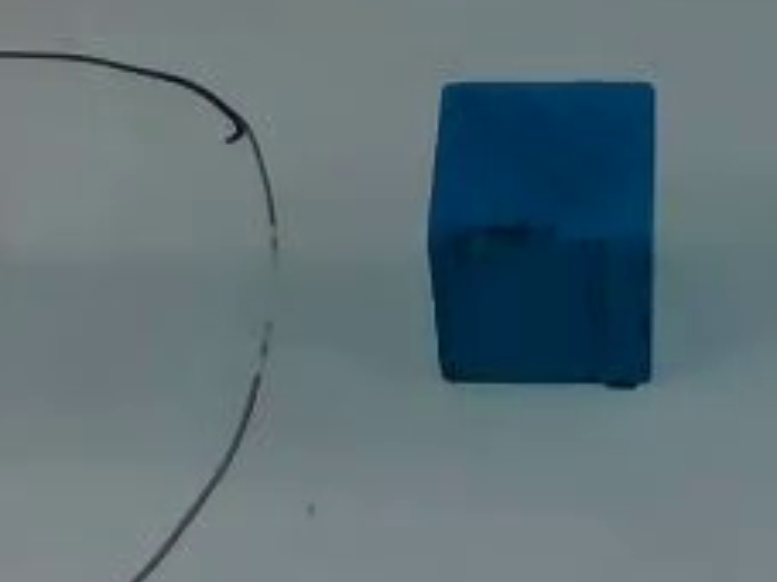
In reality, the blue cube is 4.8 cm wide.
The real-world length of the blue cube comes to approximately 6.8 cm.
